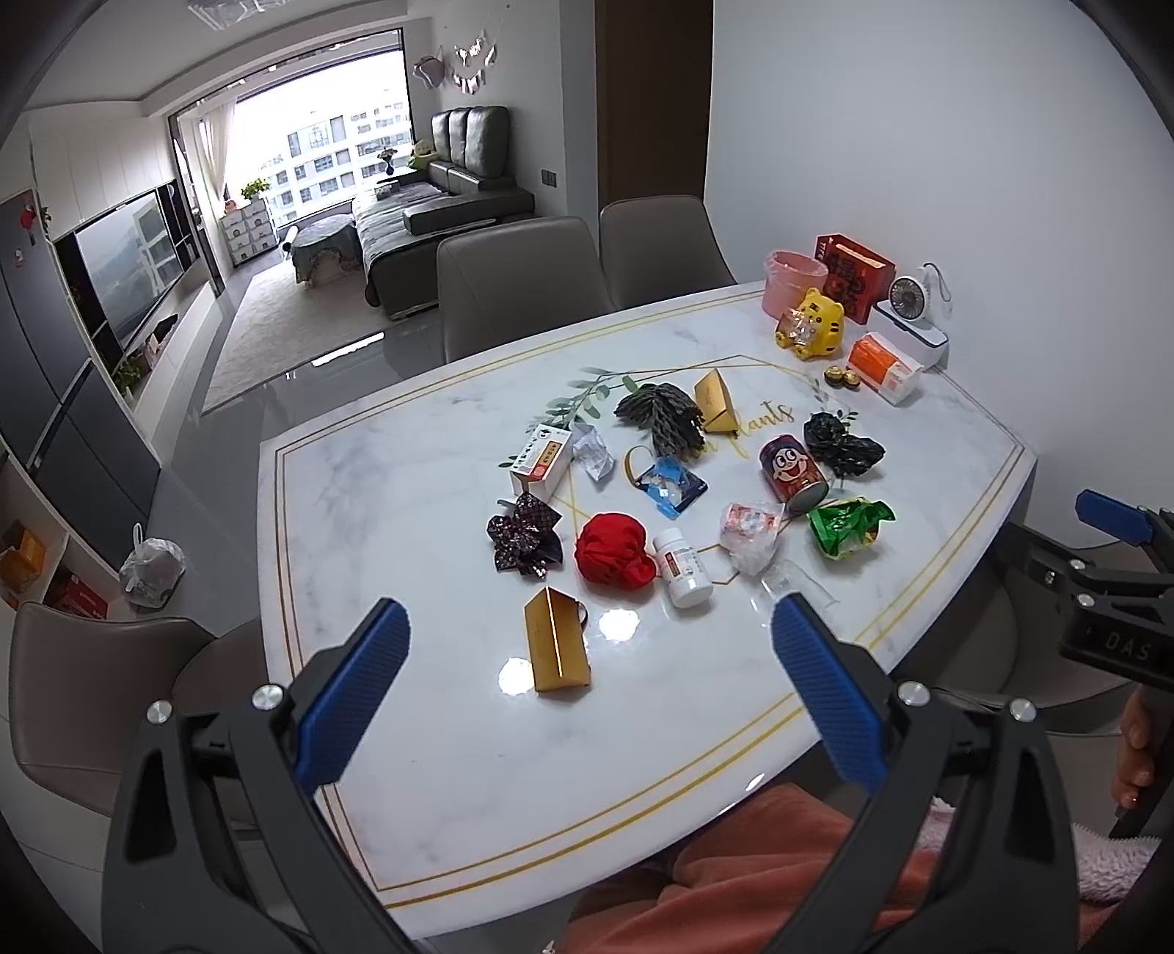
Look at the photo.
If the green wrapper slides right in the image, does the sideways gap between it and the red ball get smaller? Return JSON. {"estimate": "no"}
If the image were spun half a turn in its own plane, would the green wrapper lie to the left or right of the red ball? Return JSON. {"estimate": "left"}
